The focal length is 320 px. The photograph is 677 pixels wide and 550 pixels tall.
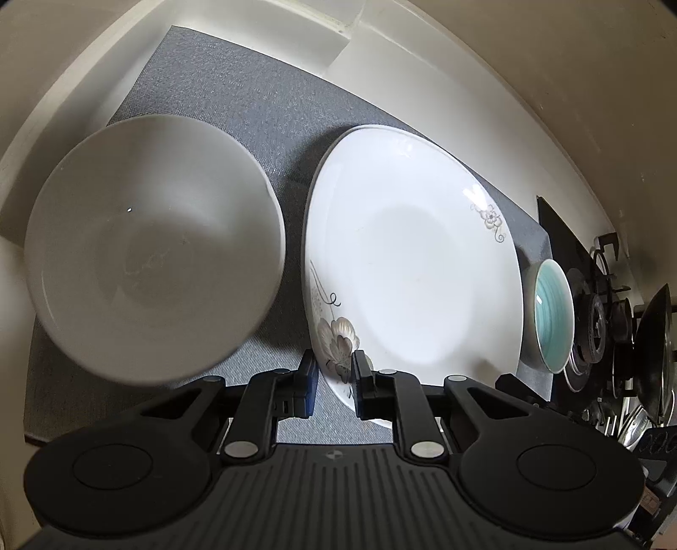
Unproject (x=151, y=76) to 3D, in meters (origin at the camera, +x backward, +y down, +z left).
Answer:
(-0.151, -0.139, 0.122)

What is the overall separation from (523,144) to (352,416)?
0.47 metres

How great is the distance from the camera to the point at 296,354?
0.621 ft

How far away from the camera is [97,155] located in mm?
103

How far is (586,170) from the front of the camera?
40.9cm

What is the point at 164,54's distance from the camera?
0.507 ft

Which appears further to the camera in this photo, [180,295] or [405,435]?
[180,295]

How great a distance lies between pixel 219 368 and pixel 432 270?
0.563 feet

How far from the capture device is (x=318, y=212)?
0.17 meters

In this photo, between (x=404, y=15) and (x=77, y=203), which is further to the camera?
(x=404, y=15)

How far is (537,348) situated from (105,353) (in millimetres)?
319

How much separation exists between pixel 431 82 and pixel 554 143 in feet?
0.78

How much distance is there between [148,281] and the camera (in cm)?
14.0

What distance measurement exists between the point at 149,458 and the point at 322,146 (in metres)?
0.21

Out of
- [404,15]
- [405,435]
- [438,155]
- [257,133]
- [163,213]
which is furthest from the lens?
[404,15]

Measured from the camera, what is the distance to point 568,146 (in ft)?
1.25

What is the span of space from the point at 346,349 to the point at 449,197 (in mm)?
175

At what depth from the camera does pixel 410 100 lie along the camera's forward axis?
0.29m

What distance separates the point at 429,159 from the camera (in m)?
0.24

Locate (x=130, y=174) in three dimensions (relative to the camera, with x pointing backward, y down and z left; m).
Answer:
(-0.121, -0.052, 0.096)

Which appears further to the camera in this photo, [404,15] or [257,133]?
[404,15]

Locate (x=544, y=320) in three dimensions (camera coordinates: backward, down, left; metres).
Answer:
(-0.326, 0.041, -0.252)

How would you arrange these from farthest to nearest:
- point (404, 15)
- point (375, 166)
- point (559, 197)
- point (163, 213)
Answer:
point (559, 197) > point (404, 15) > point (375, 166) > point (163, 213)
